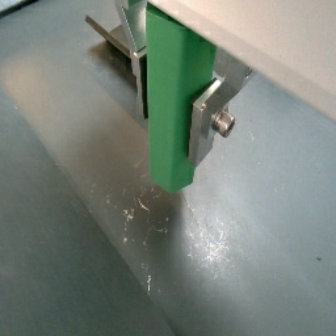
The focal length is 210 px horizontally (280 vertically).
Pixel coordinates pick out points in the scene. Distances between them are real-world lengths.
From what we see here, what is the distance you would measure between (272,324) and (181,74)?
15.7cm

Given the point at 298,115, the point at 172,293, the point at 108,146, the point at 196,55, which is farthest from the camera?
the point at 298,115

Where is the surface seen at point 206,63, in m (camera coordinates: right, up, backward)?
(0.023, 0.043, -0.112)

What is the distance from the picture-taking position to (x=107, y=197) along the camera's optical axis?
0.201 meters

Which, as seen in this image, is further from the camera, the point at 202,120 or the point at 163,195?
the point at 163,195

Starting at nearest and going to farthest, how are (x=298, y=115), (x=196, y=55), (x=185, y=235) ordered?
(x=196, y=55)
(x=185, y=235)
(x=298, y=115)

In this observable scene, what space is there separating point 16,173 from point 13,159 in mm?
16

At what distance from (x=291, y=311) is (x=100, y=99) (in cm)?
25.6

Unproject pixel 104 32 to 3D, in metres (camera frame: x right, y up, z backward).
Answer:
(-0.076, 0.129, -0.257)

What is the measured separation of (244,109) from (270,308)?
0.167m

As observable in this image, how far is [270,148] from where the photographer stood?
229 mm

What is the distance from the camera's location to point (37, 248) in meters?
0.132

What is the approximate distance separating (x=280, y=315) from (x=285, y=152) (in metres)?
0.128

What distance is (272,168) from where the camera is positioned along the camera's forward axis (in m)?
0.218

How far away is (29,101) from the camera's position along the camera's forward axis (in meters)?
0.254

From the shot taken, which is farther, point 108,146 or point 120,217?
point 108,146

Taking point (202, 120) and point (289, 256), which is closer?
point (202, 120)

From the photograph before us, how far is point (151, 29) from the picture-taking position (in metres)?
0.103

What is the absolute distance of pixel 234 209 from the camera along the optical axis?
0.198 meters

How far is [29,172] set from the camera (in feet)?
0.570

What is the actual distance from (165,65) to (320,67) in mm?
69

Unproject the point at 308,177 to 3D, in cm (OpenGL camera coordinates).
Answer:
(15.2, -0.8, -21.4)

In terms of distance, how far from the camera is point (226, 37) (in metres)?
0.072
